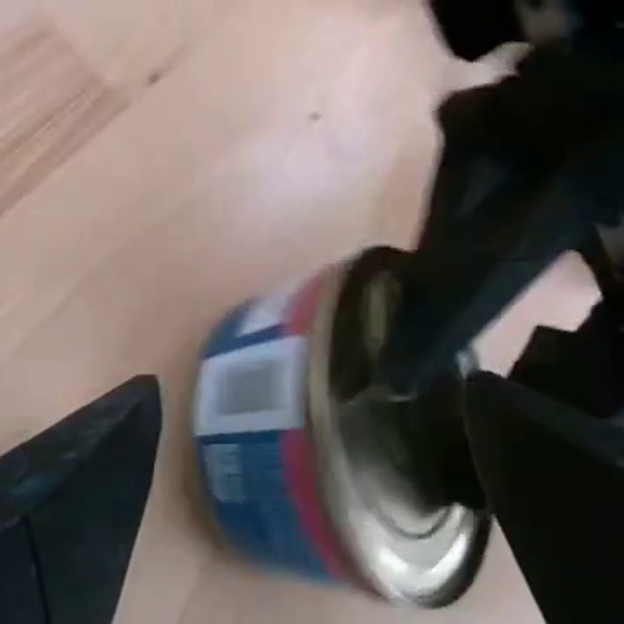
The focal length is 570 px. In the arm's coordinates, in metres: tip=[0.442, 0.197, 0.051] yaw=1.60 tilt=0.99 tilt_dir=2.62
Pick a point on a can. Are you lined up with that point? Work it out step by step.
Can: at (278, 425)
Spot straight below the gripper: (173, 447)
Offset right in the image ≈ 0.009 m
Offset up in the image ≈ 0.002 m
Image right, in the arm's axes = (cos(yaw), sin(yaw)) = (cos(1.60), sin(1.60)) = (-0.029, 1.000)
Image up, in the arm's axes = (-sin(yaw), cos(yaw)) = (-1.000, -0.029)
Move = offset right × image right + offset up × image up = 0.009 × (-0.029, 1.000) + 0.002 × (-1.000, -0.029) = (-0.002, 0.009) m
New position = tip + move = (0.442, 0.197) + (-0.002, 0.009) = (0.440, 0.206) m
Distance to move = √((-0.002)² + 0.009²) = 0.009 m
Lined up (within 0.02 m)? 0.009 < 0.02, so yes
